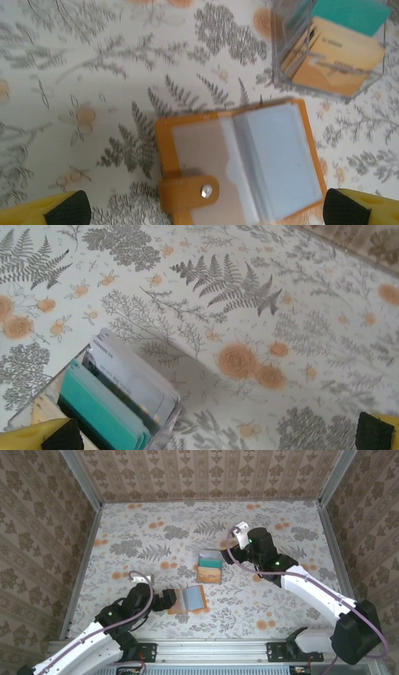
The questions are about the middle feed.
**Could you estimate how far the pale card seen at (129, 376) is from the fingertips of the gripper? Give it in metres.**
0.162 metres from the fingertips.

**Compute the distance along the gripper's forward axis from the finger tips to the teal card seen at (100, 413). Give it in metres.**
Approx. 0.107 metres.

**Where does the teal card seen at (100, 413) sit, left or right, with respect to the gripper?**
The answer is left.

